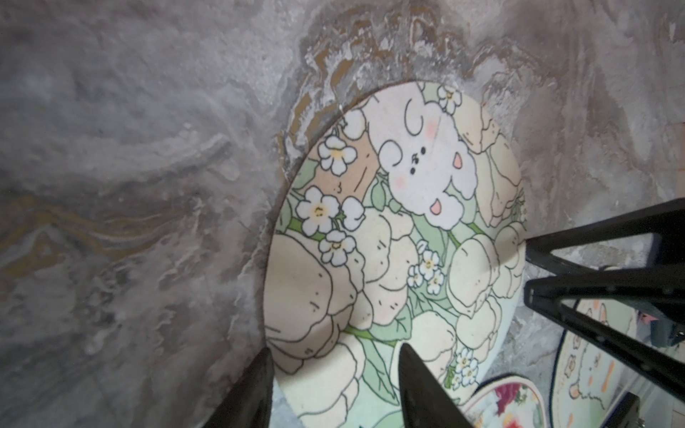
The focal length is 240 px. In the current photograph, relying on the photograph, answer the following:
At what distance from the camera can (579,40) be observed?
0.17m

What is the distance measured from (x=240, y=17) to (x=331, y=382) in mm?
140

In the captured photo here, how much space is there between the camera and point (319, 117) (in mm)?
95

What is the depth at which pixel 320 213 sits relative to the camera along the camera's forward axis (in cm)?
9.9

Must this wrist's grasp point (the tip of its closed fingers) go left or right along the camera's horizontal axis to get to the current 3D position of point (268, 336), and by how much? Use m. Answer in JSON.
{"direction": "left", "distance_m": 0.027}

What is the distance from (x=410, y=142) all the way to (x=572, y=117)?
0.520 feet

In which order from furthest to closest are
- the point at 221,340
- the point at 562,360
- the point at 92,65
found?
the point at 562,360 → the point at 221,340 → the point at 92,65

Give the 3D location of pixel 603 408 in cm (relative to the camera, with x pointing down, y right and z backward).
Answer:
(20.5, 30.7, -27.4)

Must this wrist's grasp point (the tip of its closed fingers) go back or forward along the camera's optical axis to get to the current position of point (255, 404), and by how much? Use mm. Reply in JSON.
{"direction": "back", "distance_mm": 22}

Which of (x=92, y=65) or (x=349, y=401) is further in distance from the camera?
(x=349, y=401)

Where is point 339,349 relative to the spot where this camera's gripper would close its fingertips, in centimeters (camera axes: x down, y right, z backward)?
(0.6, 0.1, -1.4)

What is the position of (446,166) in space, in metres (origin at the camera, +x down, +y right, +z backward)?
(-0.026, 0.058, -0.127)

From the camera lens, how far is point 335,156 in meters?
0.10

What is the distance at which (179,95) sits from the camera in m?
0.07

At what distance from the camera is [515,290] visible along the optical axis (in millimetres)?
169

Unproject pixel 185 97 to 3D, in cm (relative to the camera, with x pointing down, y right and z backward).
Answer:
(-3.6, -4.8, -7.6)

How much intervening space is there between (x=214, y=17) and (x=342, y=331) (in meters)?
0.12

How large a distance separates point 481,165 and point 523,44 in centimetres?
7.7

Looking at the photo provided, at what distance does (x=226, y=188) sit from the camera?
8.3 centimetres

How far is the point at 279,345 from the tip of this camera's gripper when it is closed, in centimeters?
2.4

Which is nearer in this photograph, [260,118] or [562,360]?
[260,118]

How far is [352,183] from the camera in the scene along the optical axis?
10.4 cm

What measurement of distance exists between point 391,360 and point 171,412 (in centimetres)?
9.6

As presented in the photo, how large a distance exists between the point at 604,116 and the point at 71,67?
329 millimetres

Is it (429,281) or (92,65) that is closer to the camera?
(92,65)

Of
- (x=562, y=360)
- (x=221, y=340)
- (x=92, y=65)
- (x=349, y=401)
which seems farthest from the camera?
(x=562, y=360)

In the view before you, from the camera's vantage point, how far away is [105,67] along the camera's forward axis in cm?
6.7
